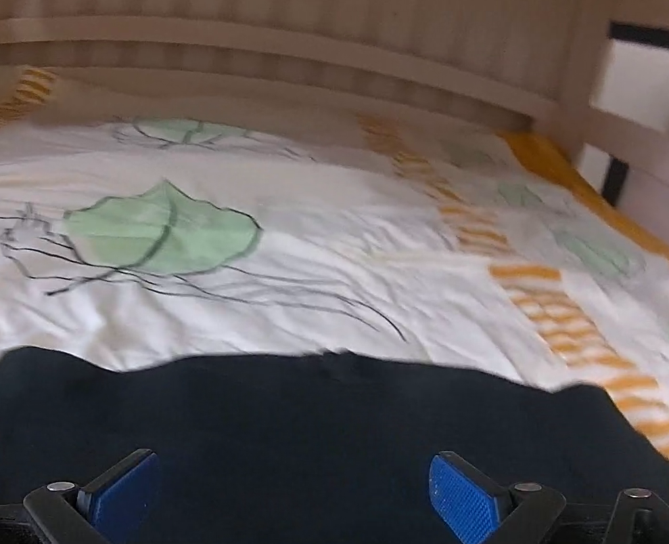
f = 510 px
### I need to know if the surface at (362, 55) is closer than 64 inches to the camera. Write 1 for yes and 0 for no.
1

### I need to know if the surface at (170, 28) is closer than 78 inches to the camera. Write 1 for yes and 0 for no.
1

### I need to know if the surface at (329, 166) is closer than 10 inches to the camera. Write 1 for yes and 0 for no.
0

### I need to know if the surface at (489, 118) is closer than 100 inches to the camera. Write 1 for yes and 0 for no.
1

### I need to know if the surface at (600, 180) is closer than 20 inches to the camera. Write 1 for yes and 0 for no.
0

